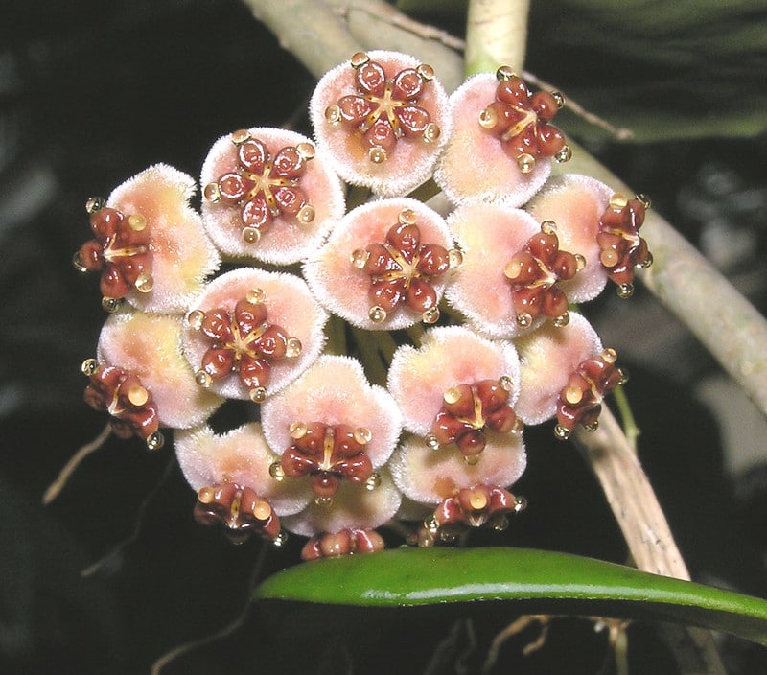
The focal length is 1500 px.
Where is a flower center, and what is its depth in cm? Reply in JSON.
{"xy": [384, 106], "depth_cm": 14.1}
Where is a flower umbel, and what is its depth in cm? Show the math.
Position in the image: (377, 290)
Opposite edges: (94, 406), (645, 199)
Size in pixels = √((645 - 94)² + (406 - 199)²) = 589 px
True size ≈ 5.6 cm
Depth = focal length · true size / size in pixels = 1500 · 5.6 / 589 = 14.3 cm
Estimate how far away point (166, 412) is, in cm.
14.9
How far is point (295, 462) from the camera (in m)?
0.14
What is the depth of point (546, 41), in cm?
20.9
